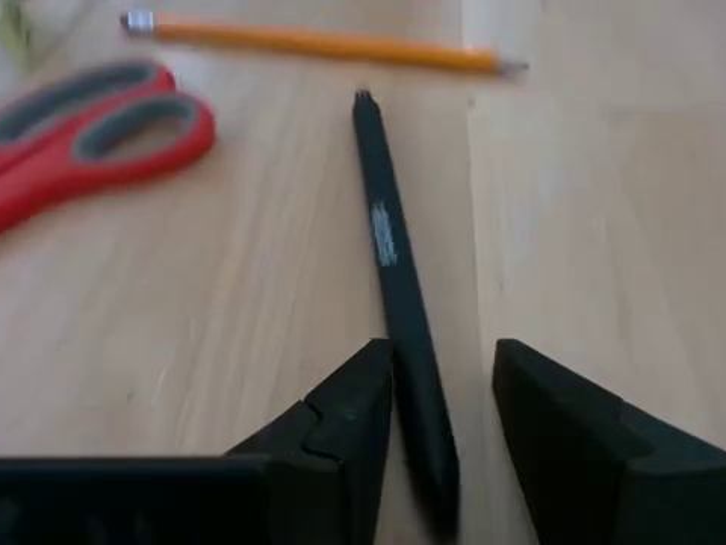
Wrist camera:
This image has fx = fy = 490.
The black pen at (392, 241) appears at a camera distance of 11 cm.
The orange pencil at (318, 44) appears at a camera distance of 16 cm.
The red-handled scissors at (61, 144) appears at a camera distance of 14 cm.
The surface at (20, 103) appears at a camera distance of 15 cm.
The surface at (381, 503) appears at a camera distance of 8 cm.
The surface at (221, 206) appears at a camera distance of 13 cm.
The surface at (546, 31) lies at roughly 16 cm from the camera.
